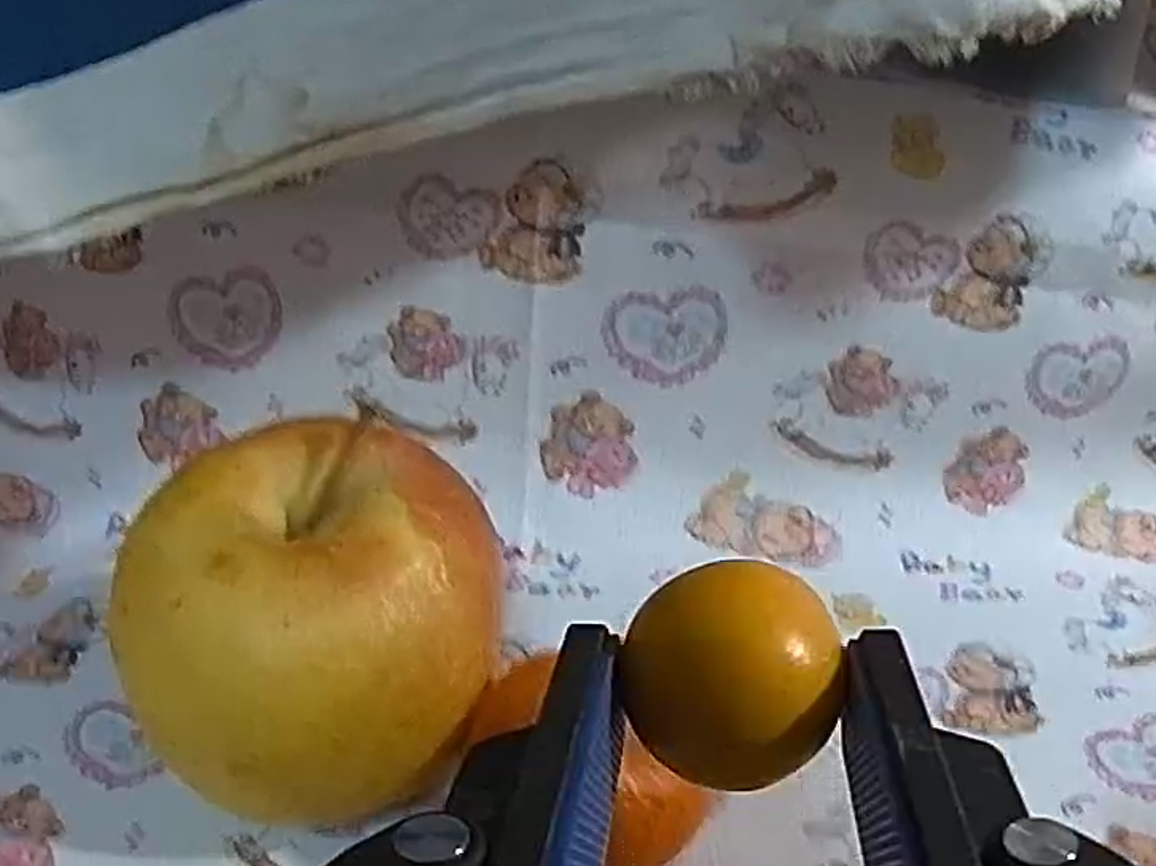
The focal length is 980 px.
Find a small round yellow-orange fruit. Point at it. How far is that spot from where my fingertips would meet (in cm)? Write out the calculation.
Where the fingertips would meet: pixel (720, 657), depth ≈ 13.1 cm
Small round yellow-orange fruit: pixel (736, 674), depth ≈ 10.6 cm
Ahead = object depth - fingertip depth = 10.6 - 13.1 = -2.5 cm
Right of the fingertips ≈ 0.2 cm
Down from the fingertips ≈ -0.4 cm
Straight-line distance = √(ahead² + right² + down²) = √((-2.5)² + 0.2² + (-0.4)²) = 2.5 cm
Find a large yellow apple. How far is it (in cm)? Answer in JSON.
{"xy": [306, 615], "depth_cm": 16.0}
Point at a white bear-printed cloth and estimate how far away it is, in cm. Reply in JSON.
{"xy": [664, 328], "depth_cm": 28.6}
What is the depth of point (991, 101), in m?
0.270
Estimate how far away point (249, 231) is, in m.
0.251
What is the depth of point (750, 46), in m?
0.201
